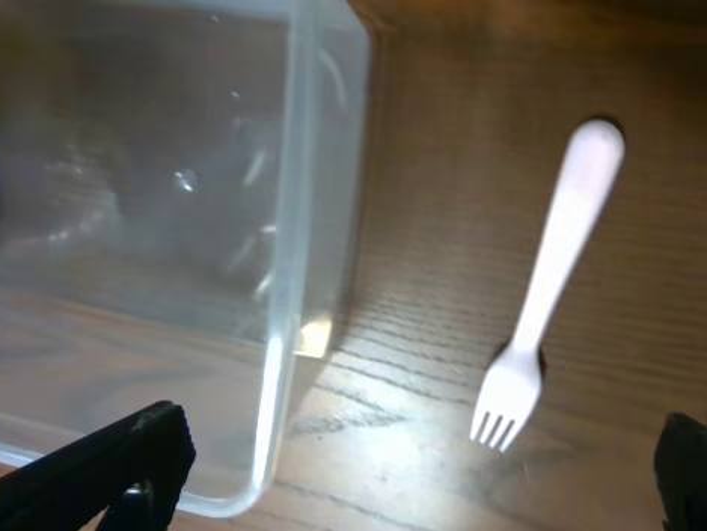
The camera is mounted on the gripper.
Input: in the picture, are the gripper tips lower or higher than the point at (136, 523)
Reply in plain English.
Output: In the picture, the gripper tips appear higher than the point at (136, 523).
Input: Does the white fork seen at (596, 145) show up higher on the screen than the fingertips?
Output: Yes.
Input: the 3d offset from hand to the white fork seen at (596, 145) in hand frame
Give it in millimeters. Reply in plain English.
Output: The arm brings its fingertips to the white fork seen at (596, 145) by translating the gripper 72 mm right, 35 mm up and 130 mm forward.
